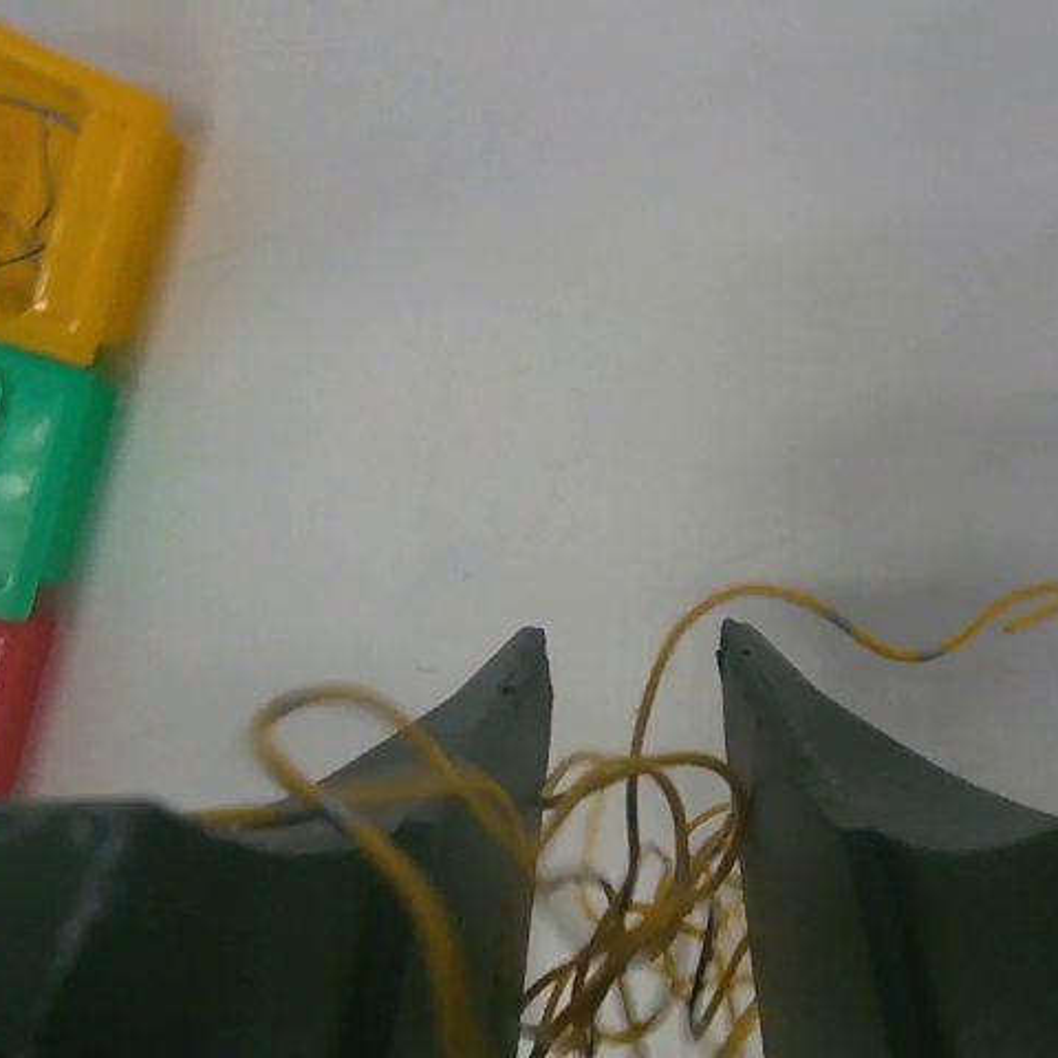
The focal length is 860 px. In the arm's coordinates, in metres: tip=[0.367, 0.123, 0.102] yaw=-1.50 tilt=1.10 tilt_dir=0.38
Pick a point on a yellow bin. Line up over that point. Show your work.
Yellow bin: at (148, 177)
Where the gripper would land: (817, 644)
Offset right in the picture ~ -0.282 m
Offset up in the picture ~ 0.201 m
Picture right, in the arm's axes = (cos(yaw), sin(yaw)) = (cos(-1.50), sin(-1.50)) = (0.071, -0.997)
Picture up, in the arm's axes = (-sin(yaw), cos(yaw)) = (0.997, 0.071)
Move = offset right * picture right + offset up * picture up = -0.282 * (0.071, -0.997) + 0.201 * (0.997, 0.071) = (0.180, 0.295) m
Goal = tip + move = (0.367, 0.123) + (0.180, 0.295) = (0.547, 0.418) m
Distance to move = sqrt(0.180**2 + 0.295**2) = 0.346 m
Lined up before the move (within 0.02 m)? 0.346 >= 0.02, so no
